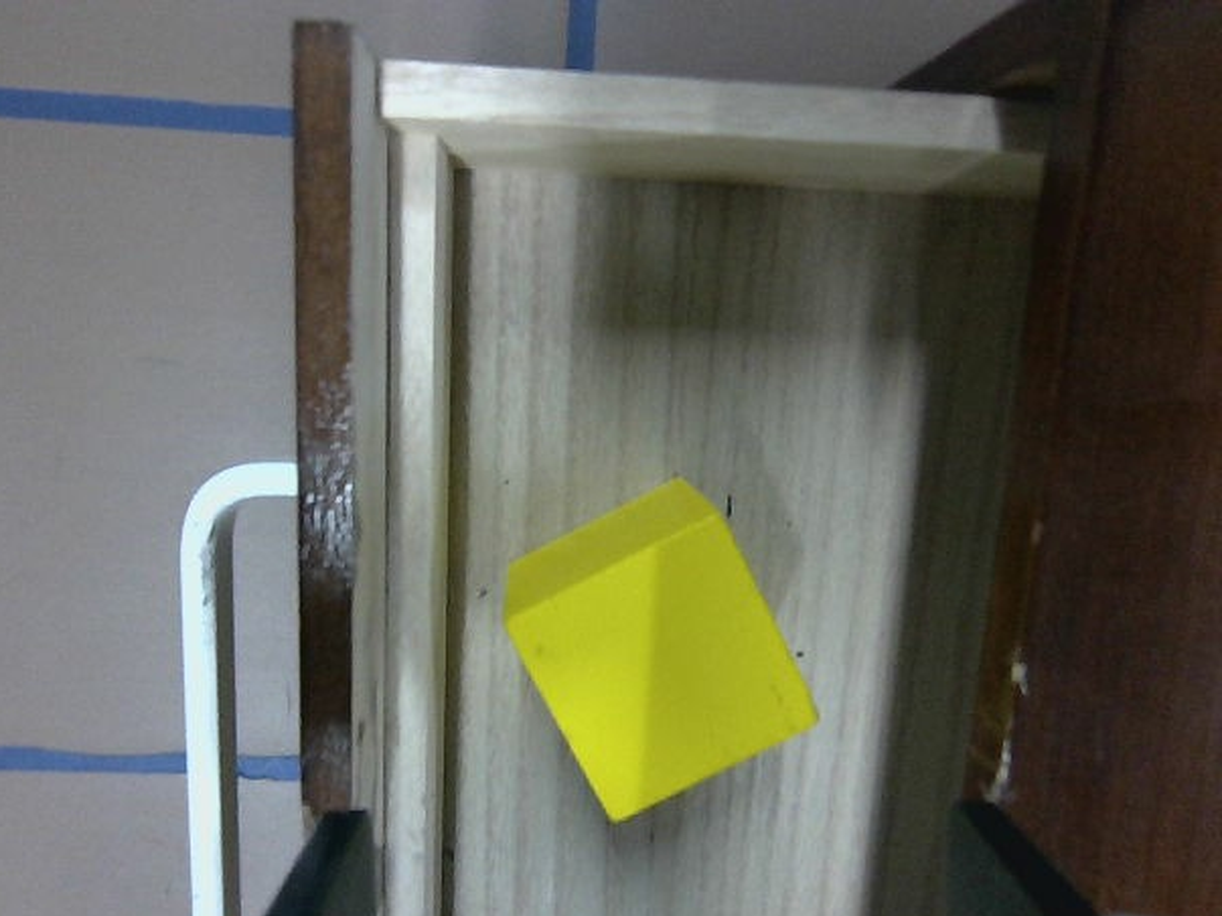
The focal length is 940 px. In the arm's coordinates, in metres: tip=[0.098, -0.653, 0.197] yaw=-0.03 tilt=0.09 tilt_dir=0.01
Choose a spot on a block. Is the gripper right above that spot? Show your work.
Block: pixel (647, 639)
Spot straight below the gripper: (619, 735)
Error right in the image ≈ 0.006 m
Error up in the image ≈ 0.021 m
Image right, in the arm's axes = (cos(yaw), sin(yaw)) = (cos(-0.03), sin(-0.03)) = (1.000, -0.030)
Image up, in the arm's axes = (-sin(yaw), cos(yaw)) = (0.030, 1.000)
Move = error right × image right + error up × image up = 0.006 × (1.000, -0.030) + 0.021 × (0.030, 1.000) = (0.007, 0.021) m
New position = tip + move = (0.098, -0.653) + (0.007, 0.021) = (0.105, -0.632) m
Length of the move = √(0.007² + 0.021²) = 0.022 m
Lined up (within 0.02 m)? 0.022 ≥ 0.02, so no
